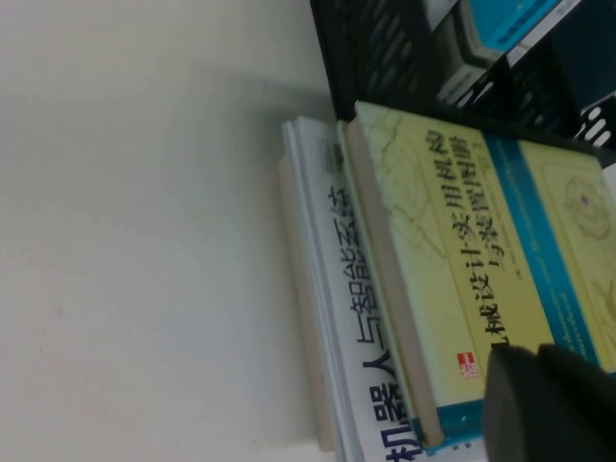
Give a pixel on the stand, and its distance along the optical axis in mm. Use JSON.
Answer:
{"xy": [385, 49], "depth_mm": 400}

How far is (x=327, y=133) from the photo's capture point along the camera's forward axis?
35.8 centimetres

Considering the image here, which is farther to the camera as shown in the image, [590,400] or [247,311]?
[247,311]

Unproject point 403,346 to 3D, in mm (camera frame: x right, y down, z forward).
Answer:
(51, 55, 297)

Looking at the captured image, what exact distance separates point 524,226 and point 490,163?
0.048 metres

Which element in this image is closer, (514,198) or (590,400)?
(590,400)

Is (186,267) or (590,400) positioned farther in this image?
(186,267)

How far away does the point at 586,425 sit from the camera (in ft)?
0.265

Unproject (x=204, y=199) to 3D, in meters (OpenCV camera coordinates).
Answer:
(-0.060, -0.023, 0.349)

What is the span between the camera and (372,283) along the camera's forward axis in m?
0.319

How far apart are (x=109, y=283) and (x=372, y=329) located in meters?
0.140

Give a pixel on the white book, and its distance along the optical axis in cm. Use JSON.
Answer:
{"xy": [361, 357], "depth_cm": 30.2}

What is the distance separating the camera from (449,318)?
1.007 ft

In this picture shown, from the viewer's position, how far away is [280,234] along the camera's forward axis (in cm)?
37.0

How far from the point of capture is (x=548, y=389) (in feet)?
0.296

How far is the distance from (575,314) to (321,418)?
179mm

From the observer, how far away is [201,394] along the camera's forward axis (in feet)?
0.978

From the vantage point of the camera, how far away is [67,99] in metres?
0.328

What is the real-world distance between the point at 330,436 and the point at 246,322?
0.076 m
